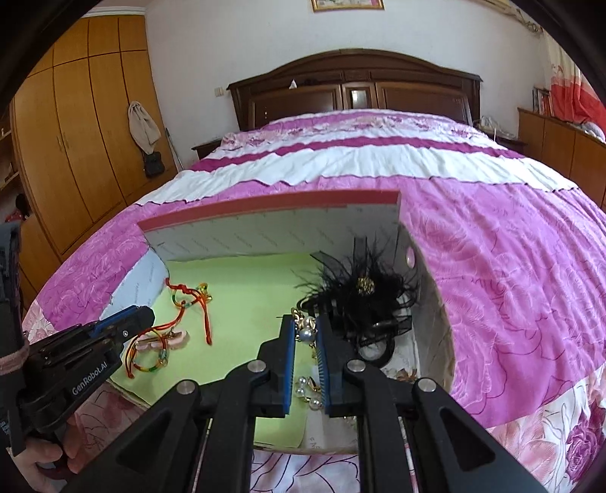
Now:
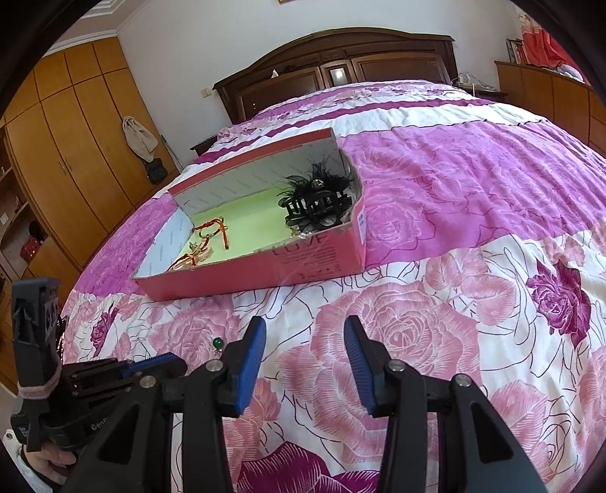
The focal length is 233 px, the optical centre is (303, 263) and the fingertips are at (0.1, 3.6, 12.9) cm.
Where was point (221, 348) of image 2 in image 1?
out of view
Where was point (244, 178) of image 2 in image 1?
[244, 233]
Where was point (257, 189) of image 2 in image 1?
[261, 250]
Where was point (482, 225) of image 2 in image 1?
[552, 376]
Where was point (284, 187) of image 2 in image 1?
[303, 259]
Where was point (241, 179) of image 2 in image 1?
[240, 234]
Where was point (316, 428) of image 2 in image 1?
out of view
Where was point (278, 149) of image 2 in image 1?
[307, 205]
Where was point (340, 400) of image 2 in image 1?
out of view
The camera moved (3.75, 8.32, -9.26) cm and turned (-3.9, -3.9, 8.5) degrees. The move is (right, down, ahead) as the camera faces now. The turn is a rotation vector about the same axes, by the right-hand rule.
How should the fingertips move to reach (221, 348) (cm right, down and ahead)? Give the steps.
Same point in image 1: out of view, so can't triangulate
Depth by eye ≈ 18.0 cm
Right of the camera ≈ -6.9 cm
Down from the camera ≈ 7.2 cm
From the fingertips = (right, down, depth) - fingertips = (-6.9, 7.2, 18.0) - (0.1, 3.6, 12.9) = (-7.0, 3.6, 5.1) cm
Between the fingers? no
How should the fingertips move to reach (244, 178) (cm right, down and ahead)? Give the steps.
Same point in image 1: (244, 233)
Lens distortion: too large to triangulate
Depth by eye ≈ 30.0 cm
Right of the camera ≈ -8.1 cm
Down from the camera ≈ -11.8 cm
From the fingertips = (right, down, depth) - fingertips = (-8.1, -11.8, 30.0) - (0.1, 3.6, 12.9) = (-8.2, -15.4, 17.1) cm
Between the fingers? no
